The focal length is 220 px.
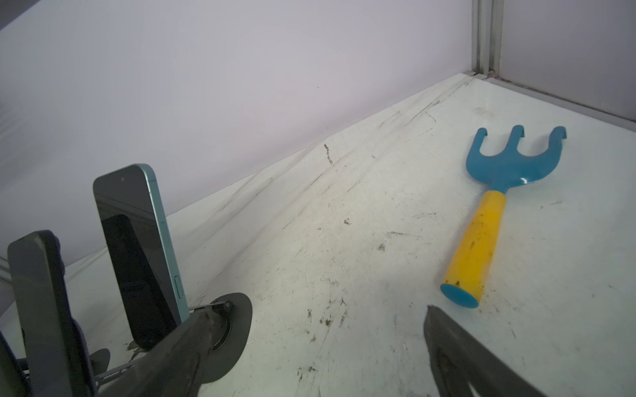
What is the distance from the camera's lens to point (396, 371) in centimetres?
16.2

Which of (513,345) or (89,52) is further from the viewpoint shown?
(89,52)

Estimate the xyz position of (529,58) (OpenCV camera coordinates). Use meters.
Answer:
(0.346, -0.202, 0.356)

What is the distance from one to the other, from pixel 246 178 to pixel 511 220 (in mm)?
423

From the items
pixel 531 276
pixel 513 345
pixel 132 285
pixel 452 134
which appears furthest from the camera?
pixel 452 134

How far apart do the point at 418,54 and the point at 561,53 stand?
0.195 metres

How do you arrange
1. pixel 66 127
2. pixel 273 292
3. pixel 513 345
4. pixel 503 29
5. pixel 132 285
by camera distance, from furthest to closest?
pixel 66 127, pixel 503 29, pixel 273 292, pixel 132 285, pixel 513 345

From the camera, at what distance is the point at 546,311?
151 millimetres

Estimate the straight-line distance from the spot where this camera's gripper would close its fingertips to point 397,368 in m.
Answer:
0.114

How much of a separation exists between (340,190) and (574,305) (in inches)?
9.23

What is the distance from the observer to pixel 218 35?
36.4 centimetres

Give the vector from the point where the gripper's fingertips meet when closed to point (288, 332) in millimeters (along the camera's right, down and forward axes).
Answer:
(-25, 74, 119)

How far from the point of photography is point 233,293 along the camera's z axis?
274 millimetres

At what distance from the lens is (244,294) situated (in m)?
0.266

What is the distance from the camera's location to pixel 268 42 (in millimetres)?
379

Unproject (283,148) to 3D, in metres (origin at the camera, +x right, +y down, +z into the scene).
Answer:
(-0.067, -0.092, 0.488)

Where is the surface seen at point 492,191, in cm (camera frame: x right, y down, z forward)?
(16.3, -0.2, 20.4)

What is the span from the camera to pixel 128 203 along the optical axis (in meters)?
0.179

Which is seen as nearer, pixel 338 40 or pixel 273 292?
pixel 273 292

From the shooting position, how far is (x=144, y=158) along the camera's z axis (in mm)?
464

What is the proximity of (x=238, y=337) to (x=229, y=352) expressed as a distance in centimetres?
1.4

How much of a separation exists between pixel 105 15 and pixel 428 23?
52.0 centimetres

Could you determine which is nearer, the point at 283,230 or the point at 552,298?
the point at 552,298

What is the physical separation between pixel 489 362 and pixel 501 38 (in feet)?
1.713

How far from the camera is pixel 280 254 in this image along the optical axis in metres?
0.287

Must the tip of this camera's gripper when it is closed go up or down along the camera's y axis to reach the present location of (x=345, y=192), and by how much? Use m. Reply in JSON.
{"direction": "up", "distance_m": 0.052}

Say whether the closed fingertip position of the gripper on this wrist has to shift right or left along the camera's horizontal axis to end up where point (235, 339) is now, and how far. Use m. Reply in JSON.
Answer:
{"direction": "left", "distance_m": 0.082}
